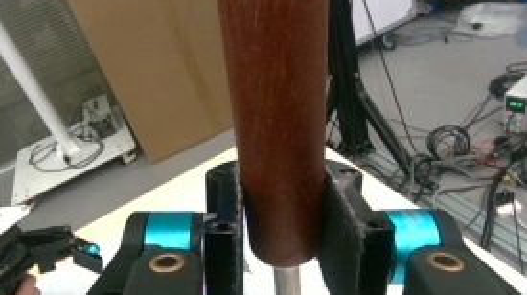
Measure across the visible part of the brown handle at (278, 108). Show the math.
True size ~ 1.8 cm
Edge pixels: (232, 108), (324, 108)
Apparent size = 324 - 232 = 92 px
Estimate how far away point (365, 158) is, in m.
1.586
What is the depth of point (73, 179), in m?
2.198
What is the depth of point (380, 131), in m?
1.467
